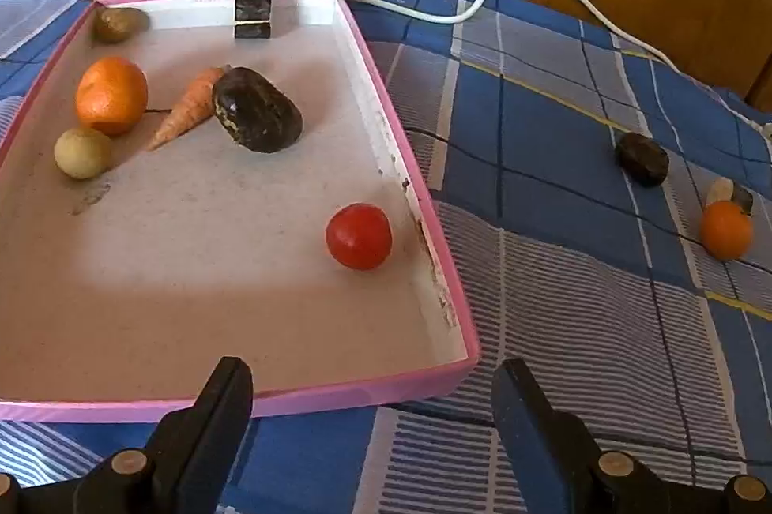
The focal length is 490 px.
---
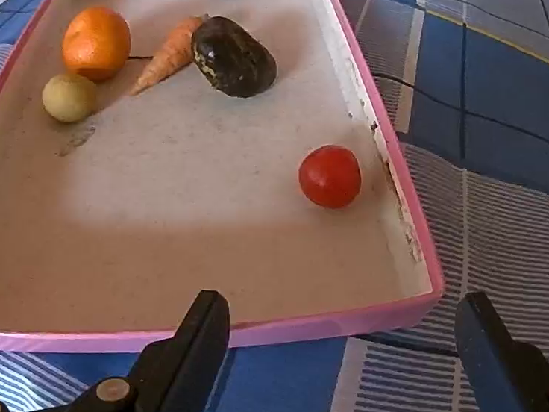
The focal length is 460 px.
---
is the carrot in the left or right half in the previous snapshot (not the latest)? Left
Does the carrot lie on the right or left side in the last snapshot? Left
